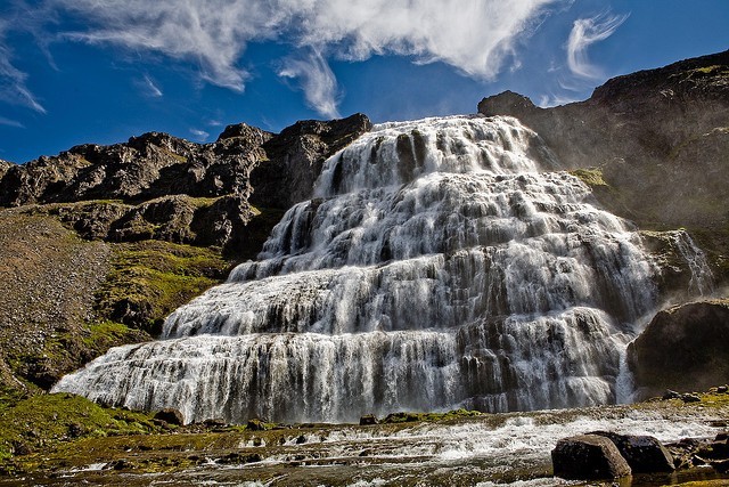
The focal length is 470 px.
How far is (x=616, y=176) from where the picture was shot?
6388 cm

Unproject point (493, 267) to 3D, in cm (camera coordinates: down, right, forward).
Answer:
(216, 1167, 4275)

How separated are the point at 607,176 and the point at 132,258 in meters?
68.1

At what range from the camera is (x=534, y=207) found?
51.7m

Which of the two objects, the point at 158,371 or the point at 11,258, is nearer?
the point at 158,371

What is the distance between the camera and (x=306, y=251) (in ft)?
218

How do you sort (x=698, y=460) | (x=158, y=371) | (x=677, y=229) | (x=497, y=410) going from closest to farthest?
(x=698, y=460) → (x=497, y=410) → (x=158, y=371) → (x=677, y=229)

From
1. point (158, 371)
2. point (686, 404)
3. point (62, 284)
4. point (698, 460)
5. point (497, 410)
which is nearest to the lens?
point (698, 460)

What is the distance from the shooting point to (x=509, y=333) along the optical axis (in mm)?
35969

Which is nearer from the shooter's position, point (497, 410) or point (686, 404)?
point (686, 404)

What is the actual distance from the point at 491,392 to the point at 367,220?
3313 cm

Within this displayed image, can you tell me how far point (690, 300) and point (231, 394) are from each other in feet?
124

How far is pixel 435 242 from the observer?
171ft

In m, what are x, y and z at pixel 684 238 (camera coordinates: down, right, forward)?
(-0.42, 29.70, 44.03)

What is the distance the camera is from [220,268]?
70562 millimetres

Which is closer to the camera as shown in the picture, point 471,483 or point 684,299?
point 471,483

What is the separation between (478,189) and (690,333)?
30777 mm

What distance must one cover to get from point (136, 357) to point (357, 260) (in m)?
25.0

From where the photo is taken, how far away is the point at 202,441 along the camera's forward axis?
83.0ft

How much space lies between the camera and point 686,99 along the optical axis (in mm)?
74188

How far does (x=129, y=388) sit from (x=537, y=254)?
120 feet

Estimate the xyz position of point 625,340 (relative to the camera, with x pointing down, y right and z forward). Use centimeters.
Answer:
(732, 1976, 3581)

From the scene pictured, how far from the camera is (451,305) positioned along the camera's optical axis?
41.6 metres
